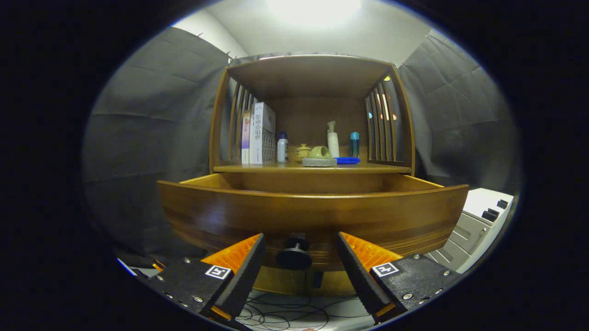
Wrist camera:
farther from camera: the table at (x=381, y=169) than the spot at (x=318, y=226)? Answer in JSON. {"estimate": true}
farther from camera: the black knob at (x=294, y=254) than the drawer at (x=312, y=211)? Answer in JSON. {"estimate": false}
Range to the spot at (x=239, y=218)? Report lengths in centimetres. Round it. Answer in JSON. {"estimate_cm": 17}
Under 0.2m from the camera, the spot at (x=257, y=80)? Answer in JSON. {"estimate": false}
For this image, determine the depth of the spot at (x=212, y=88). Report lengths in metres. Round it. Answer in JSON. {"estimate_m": 0.91}
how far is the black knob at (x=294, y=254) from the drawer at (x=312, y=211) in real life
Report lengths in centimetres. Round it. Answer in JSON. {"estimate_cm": 6}
